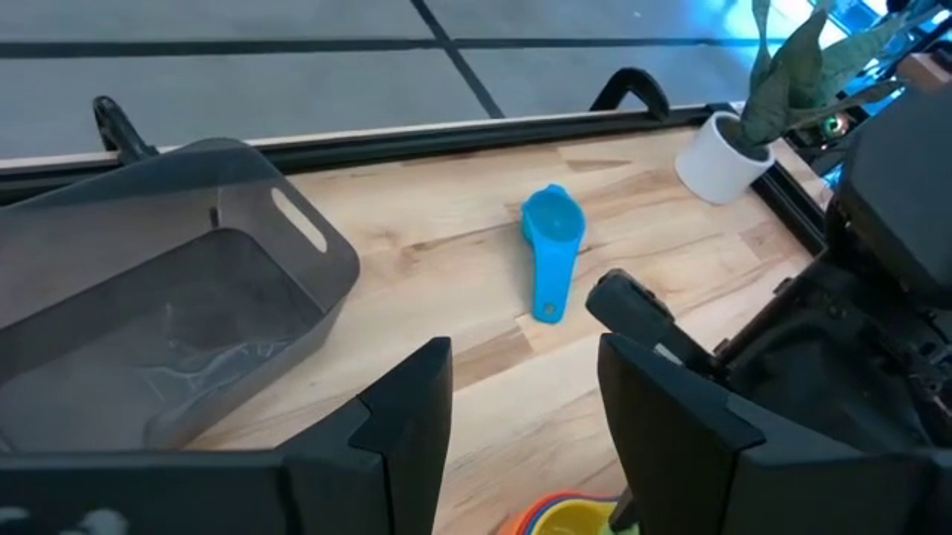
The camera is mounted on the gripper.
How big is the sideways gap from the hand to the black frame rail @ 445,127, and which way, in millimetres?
48mm left
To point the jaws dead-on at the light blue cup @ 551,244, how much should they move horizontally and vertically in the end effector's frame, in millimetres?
54mm right, 72mm down
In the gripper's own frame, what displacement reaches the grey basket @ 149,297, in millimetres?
229mm left, 68mm down, 193mm forward
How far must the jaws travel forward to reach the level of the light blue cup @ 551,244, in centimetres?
33.0cm
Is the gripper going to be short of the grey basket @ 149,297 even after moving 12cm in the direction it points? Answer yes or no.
Yes
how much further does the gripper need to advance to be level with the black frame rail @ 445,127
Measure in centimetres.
43.7cm
